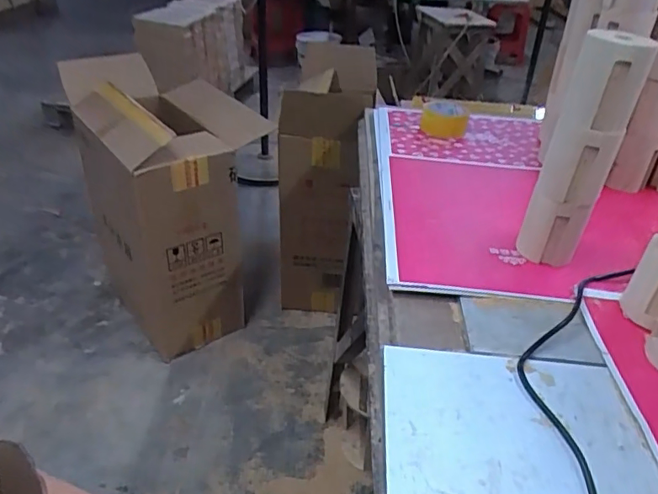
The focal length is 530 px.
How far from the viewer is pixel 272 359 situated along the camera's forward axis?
4.909 feet

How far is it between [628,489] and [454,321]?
25.0cm

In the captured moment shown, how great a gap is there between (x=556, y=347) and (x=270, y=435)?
86.6 cm

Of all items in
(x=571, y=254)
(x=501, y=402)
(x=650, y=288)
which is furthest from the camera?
(x=571, y=254)

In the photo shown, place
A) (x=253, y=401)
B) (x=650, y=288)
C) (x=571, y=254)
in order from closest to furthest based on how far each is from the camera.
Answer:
(x=650, y=288) < (x=571, y=254) < (x=253, y=401)

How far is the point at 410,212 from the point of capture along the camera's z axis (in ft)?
3.016

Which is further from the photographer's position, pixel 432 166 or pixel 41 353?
pixel 41 353

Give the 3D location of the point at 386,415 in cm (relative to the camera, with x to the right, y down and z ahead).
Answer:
(5.6, 16.2, 50.8)

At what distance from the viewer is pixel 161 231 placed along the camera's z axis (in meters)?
1.297

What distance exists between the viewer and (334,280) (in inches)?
63.20

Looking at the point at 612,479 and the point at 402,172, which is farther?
the point at 402,172

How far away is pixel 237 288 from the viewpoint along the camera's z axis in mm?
1464

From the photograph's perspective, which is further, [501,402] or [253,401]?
[253,401]

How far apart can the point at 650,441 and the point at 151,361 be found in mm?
1261

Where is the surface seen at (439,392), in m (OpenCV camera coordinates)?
(0.112, 0.148, 0.536)

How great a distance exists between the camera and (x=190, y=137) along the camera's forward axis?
1.303 metres

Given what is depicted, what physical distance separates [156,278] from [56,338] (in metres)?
0.358

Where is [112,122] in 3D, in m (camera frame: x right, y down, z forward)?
(-0.510, -0.293, 1.285)

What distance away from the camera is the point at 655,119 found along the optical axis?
3.026 ft

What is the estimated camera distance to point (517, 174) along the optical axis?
104.3 centimetres

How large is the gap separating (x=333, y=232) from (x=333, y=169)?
206 mm

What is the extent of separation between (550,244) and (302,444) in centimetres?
80.1

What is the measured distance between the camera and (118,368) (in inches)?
57.22
